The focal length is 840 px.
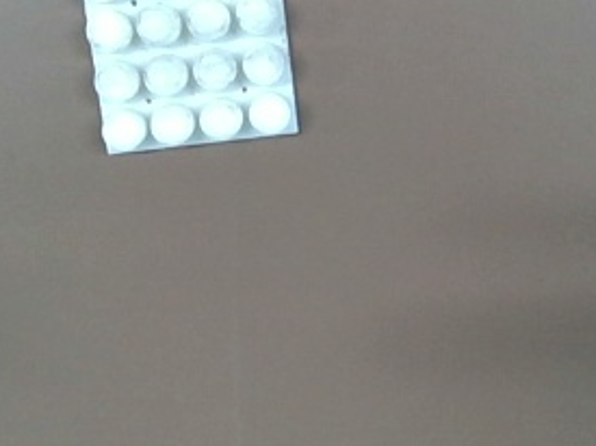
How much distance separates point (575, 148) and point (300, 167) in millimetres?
184

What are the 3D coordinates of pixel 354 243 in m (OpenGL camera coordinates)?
(0.038, -0.014, -0.571)

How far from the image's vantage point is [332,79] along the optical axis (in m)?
0.547

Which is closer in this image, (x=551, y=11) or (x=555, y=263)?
(x=551, y=11)

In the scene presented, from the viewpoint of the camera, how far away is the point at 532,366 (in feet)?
1.928

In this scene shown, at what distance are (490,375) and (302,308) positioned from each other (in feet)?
0.460

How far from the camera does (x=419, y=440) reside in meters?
0.602

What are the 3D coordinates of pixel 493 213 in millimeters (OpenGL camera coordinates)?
(132, 7, -564)

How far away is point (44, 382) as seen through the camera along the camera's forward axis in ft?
1.962

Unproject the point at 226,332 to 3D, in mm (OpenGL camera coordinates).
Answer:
(-49, -75, -587)

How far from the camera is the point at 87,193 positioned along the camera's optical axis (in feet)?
1.862

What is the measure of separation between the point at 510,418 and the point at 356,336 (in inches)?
4.93

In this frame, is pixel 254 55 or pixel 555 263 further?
pixel 555 263

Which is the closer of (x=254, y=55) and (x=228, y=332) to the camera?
(x=254, y=55)

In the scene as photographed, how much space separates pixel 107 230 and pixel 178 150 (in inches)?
2.93

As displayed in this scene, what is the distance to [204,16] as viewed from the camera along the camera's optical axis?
1.735 ft

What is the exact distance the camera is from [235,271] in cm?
57.7

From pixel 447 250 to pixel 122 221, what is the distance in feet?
0.725

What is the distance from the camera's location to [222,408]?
0.599 m

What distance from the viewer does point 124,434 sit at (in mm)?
605

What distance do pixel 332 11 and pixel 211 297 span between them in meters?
0.210
